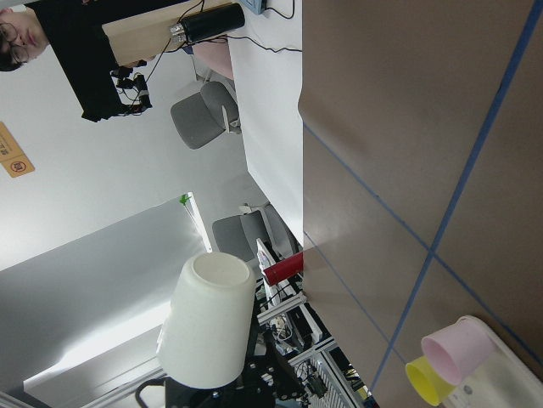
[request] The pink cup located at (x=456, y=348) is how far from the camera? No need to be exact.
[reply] About 55 cm
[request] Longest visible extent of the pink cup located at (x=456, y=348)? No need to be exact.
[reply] About 10 cm
